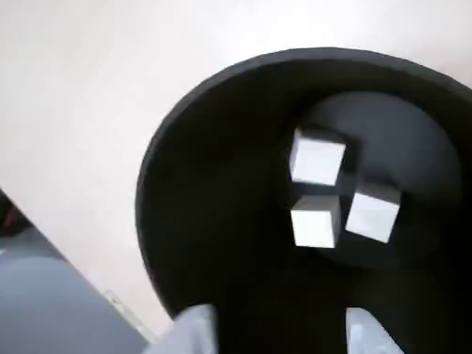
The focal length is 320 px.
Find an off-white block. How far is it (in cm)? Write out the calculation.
Position in the image: (318, 151)
Edges: (312, 183), (321, 133)
Apparent size = √((321 − 312)² + (183 − 133)²) = 51 px
Actual size ≈ 3.1 cm
Depth = focal length × actual size / apparent size = 320 × 3.1 / 51 = 19.5 cm
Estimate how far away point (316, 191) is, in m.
0.217
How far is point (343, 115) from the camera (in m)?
0.196
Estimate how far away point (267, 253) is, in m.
0.214
